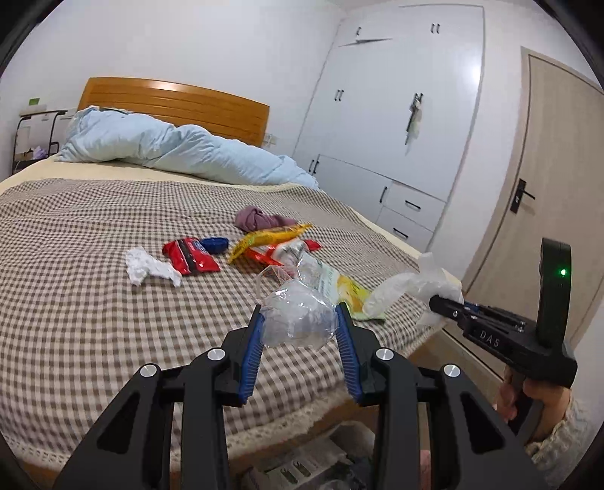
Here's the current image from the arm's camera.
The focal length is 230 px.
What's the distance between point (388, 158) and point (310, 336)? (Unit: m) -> Around 1.653 meters
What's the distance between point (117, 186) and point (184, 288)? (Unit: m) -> Around 0.547 meters
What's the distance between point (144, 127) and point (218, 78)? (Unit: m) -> Around 1.212 meters
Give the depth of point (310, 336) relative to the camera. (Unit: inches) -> Around 4.7 inches
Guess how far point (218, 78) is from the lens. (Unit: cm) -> Around 154.6 centimeters
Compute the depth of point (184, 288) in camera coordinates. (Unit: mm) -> Around 266 millimeters
